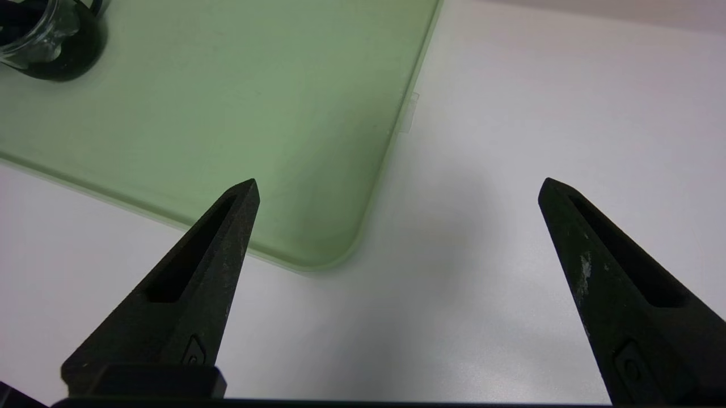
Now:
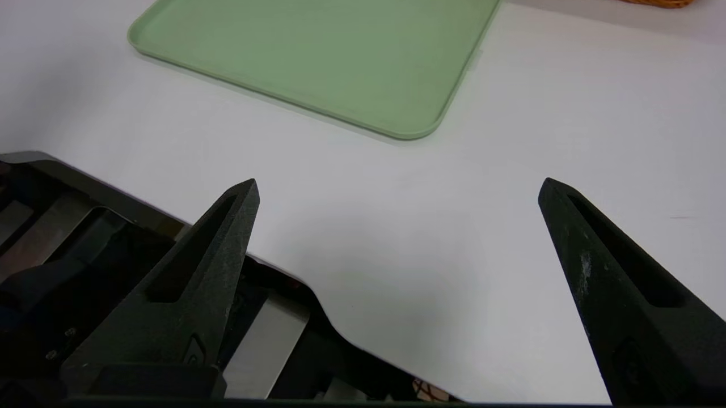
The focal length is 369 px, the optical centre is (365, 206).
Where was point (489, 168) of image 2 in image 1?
[433, 301]
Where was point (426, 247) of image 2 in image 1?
out of view
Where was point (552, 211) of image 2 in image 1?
on the gripper
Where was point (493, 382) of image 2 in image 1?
out of view
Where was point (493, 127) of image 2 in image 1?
[437, 230]
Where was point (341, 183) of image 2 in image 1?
[241, 339]
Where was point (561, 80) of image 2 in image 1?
[531, 136]
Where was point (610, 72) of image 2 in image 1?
[602, 114]
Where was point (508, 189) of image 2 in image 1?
[459, 334]
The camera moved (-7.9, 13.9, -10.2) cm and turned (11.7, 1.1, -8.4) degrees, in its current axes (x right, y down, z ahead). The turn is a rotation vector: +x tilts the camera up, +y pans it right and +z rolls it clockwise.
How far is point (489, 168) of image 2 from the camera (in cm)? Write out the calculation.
Same point in image 1: (433, 301)
Lens distortion: small
Without the rotation = (433, 301) rotated by (-11.7, -1.1, 8.4) degrees = (409, 396)
Parallax in y = 396 - 168 = 228 px
Pixels from centre = 396 - 206 = 190 px
Depth = (focal length * move down - pixels from centre * move ahead) / parallax = (369 * 13.9 - 190 * (-10.2)) / 228 = (5129.1 - (-1938)) / 228 = 7067.1 / 228 = 31.0 cm
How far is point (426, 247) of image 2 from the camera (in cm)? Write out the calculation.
Same point in image 1: out of view, so can't triangulate
Estimated depth: about 28.3 cm
